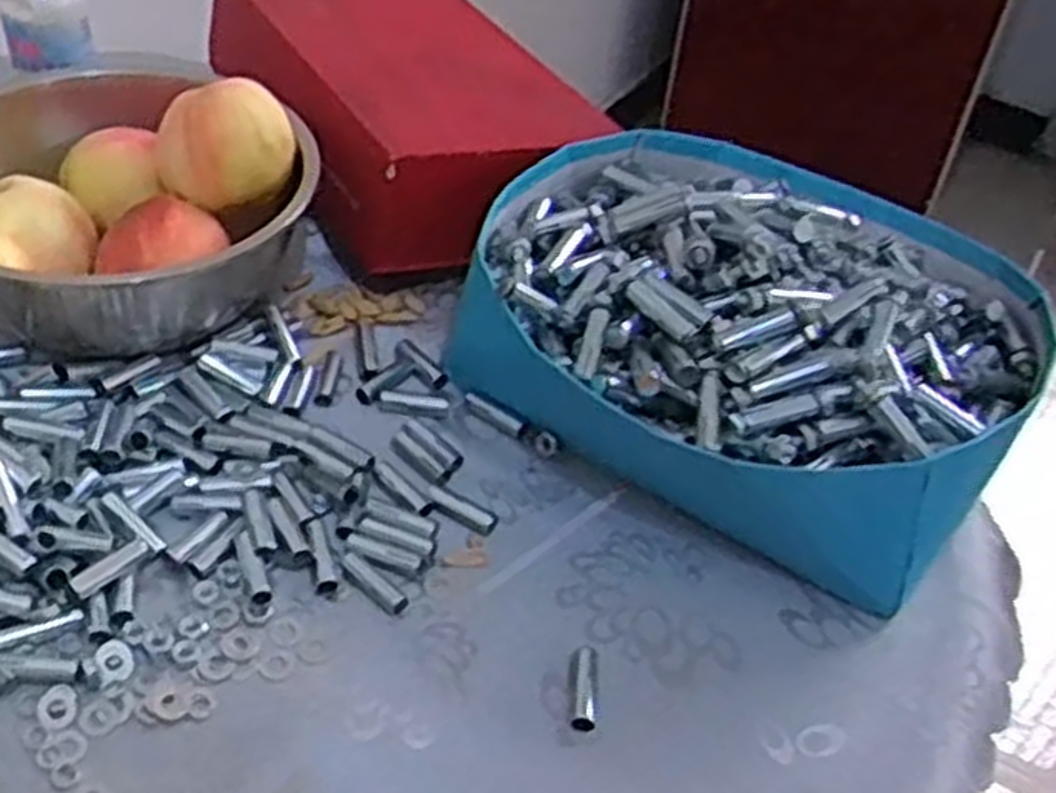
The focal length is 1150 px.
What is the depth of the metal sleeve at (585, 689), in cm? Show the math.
Endpoints: (584, 646), (582, 732)
True size ≈ 3.9 cm
Apparent size = √((584 - 582)² + (732 - 646)²) = 86 px
Depth = focal length × true size / apparent size = 1150 × 3.9 / 86 = 52.2 cm
